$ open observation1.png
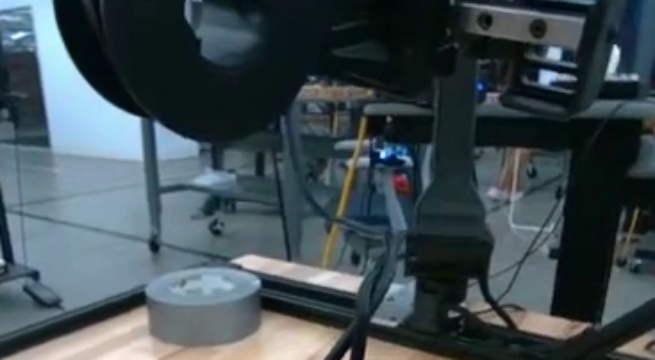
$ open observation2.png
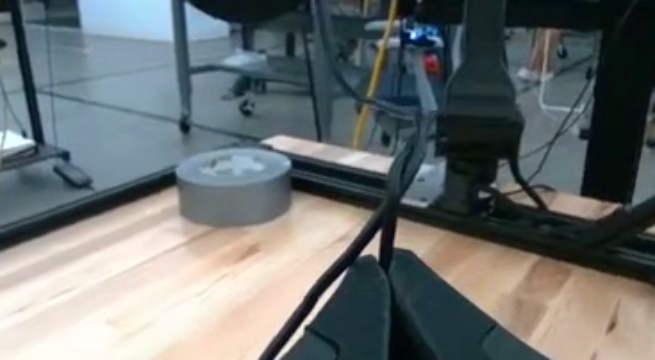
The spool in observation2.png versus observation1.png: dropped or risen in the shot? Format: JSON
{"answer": "risen"}
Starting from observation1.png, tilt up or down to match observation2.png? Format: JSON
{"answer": "down"}
